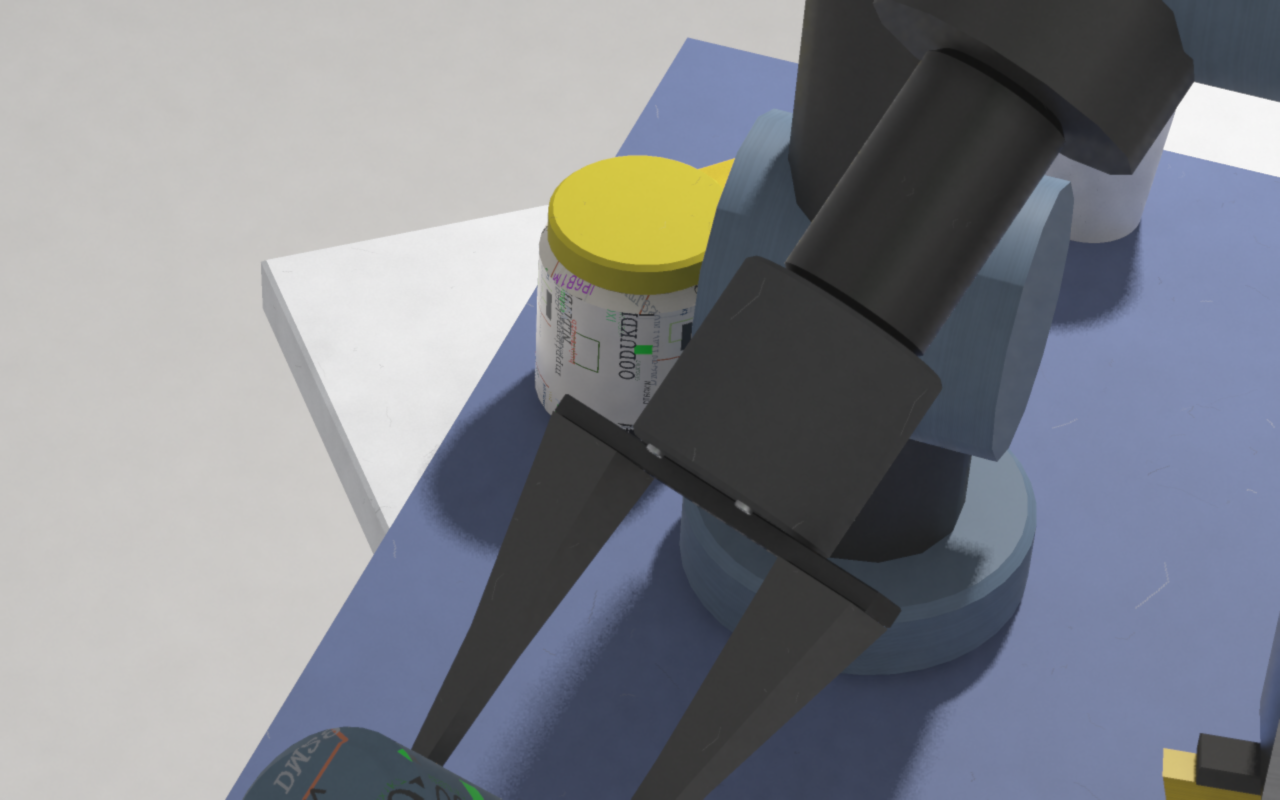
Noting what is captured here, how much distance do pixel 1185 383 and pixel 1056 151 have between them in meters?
0.553

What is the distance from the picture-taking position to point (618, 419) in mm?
1325

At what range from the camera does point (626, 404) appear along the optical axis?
4.330ft

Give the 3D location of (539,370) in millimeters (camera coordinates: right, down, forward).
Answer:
(-40, -12, 1345)

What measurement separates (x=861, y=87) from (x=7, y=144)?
1.882 metres

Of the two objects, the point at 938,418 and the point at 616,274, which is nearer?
the point at 938,418

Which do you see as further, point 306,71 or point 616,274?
point 306,71

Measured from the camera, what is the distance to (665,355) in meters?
1.305

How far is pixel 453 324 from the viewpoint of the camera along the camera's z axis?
1.397 meters

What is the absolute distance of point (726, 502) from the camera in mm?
844

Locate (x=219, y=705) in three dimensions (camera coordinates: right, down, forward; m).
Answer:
(-0.302, 0.219, 2.404)

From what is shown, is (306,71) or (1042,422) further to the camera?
(306,71)

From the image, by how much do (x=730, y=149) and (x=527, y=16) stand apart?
1602 millimetres

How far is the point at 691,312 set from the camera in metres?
1.296

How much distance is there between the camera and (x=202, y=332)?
8.911ft

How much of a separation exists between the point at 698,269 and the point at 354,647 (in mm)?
196

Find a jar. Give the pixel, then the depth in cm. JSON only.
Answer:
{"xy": [619, 281], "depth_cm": 128.4}

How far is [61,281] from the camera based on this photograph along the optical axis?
108.58 inches
